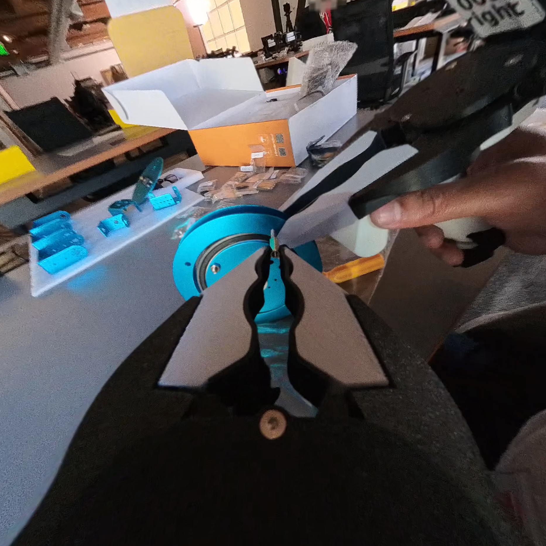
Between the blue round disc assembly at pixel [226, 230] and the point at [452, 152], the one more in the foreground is the point at [452, 152].
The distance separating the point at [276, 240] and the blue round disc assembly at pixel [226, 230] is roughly 3.6 cm.
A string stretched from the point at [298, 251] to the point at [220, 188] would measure 37.2 cm.
